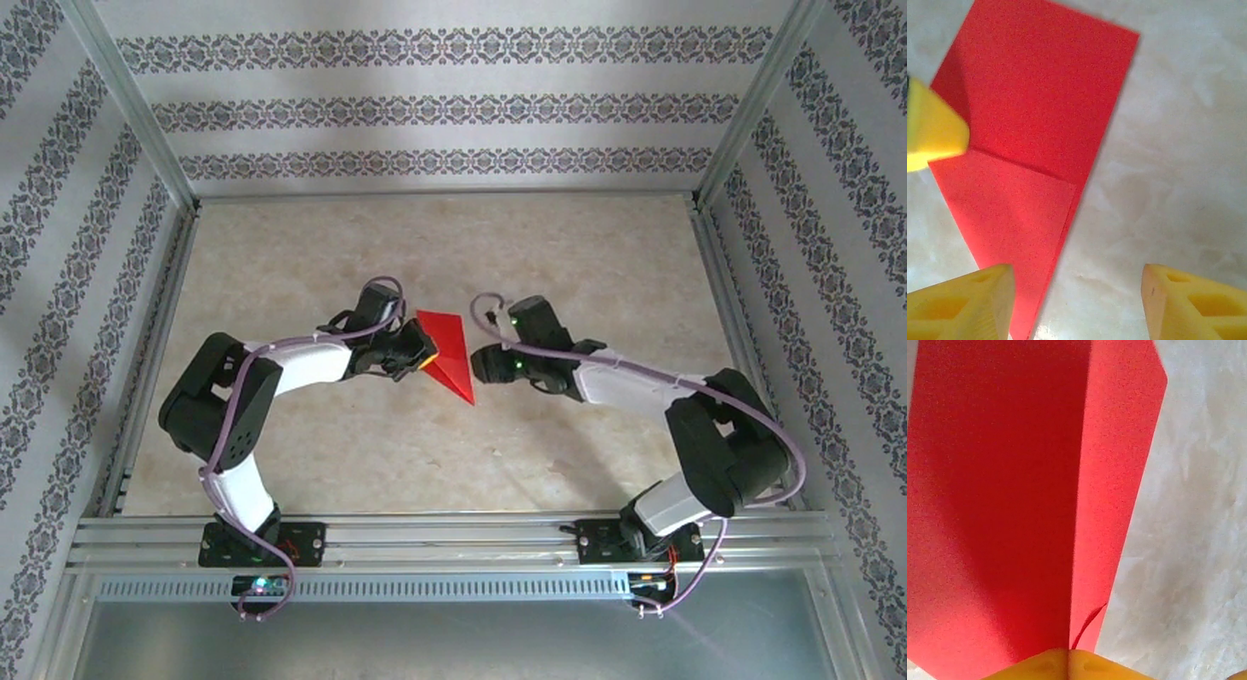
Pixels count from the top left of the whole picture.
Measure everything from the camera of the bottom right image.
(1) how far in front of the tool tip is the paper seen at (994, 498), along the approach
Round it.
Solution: approx. 1 in
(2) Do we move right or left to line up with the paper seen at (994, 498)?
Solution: left
